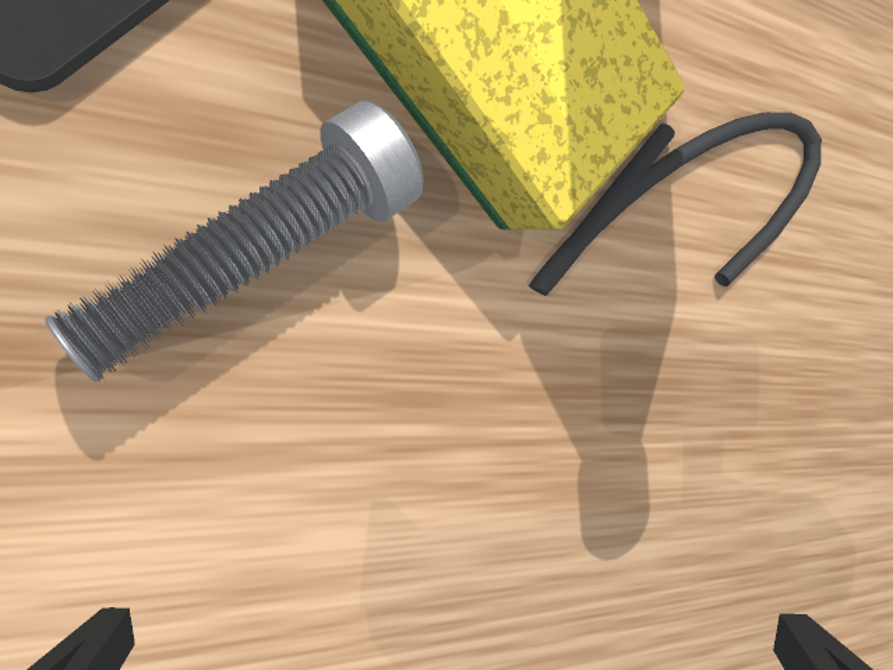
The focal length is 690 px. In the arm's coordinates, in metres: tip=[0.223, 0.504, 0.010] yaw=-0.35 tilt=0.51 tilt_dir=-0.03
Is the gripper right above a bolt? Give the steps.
Bolt: pixel (250, 237)
Spot straight below the gripper: (283, 446)
Error right in the image ≈ -0.013 m
Error up in the image ≈ 0.062 m
Image right, in the arm's axes = (cos(yaw), sin(yaw)) = (cos(-0.35), sin(-0.35)) = (0.939, -0.343)
Image up, in the arm's axes = (-sin(yaw), cos(yaw)) = (0.343, 0.939)
Move = error right × image right + error up × image up = -0.013 × (0.939, -0.343) + 0.062 × (0.343, 0.939) = (0.009, 0.063) m
Goal = tip + move = (0.223, 0.504) + (0.009, 0.063) = (0.232, 0.567) m
Length of the move = √(0.009² + 0.063²) = 0.064 m
Lined up (within 0.02 m)? 0.064 ≥ 0.02, so no
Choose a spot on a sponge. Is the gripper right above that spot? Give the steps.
Sponge: pixel (521, 92)
Spot straight below the gripper: (283, 446)
Error right in the image ≈ 0.059 m
Error up in the image ≈ 0.103 m
Image right, in the arm's axes = (cos(yaw), sin(yaw)) = (cos(-0.35), sin(-0.35)) = (0.939, -0.343)
Image up, in the arm's axes = (-sin(yaw), cos(yaw)) = (0.343, 0.939)
Move = error right × image right + error up × image up = 0.059 × (0.939, -0.343) + 0.103 × (0.343, 0.939) = (0.091, 0.076) m
Goal = tip + move = (0.223, 0.504) + (0.091, 0.076) = (0.314, 0.580) m
Length of the move = √(0.091² + 0.076²) = 0.119 m
Lined up (within 0.02 m)? 0.119 ≥ 0.02, so no
